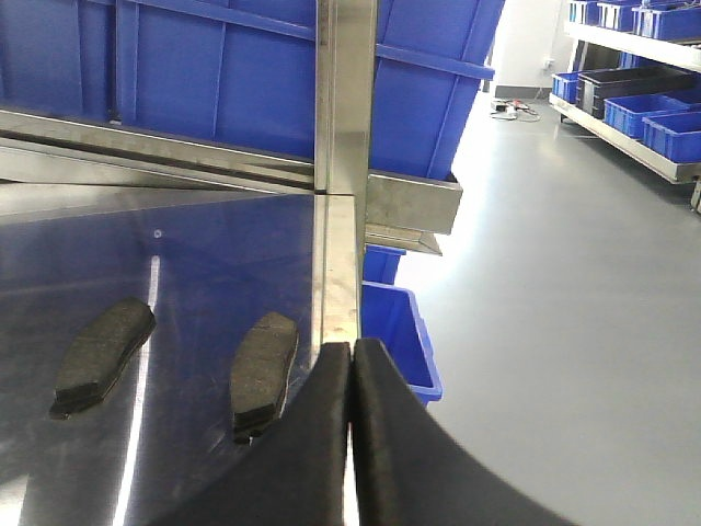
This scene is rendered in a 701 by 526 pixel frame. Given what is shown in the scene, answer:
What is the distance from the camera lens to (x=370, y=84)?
1.929 feet

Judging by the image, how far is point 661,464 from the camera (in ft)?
4.453

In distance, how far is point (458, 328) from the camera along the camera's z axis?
1.832 metres

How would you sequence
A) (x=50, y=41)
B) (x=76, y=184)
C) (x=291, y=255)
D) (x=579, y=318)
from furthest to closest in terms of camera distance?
1. (x=579, y=318)
2. (x=50, y=41)
3. (x=76, y=184)
4. (x=291, y=255)

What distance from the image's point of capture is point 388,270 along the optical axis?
1.357 metres

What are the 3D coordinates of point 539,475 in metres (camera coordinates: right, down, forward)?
(0.457, 0.552, 1.315)

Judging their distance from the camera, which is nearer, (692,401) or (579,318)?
(692,401)

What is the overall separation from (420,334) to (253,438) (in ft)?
2.726

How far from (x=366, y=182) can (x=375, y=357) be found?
1.763 ft

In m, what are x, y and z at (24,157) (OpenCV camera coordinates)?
(-0.373, -0.103, 0.627)

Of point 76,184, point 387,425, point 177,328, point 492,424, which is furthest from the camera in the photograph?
point 492,424

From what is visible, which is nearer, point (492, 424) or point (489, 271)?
point (492, 424)

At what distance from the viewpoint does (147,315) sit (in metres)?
0.393

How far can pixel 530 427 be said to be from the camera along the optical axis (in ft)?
4.759

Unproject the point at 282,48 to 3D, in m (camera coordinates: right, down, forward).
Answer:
(-0.082, -0.240, 0.660)

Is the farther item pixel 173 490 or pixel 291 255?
pixel 291 255

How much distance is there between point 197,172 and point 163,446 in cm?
42.5

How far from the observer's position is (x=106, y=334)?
364mm

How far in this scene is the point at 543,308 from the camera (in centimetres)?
196.8

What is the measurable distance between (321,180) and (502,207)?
2283 mm

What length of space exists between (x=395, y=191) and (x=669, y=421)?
125.6 centimetres

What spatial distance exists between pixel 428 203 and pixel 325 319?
1.107ft

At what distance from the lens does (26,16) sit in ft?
2.204
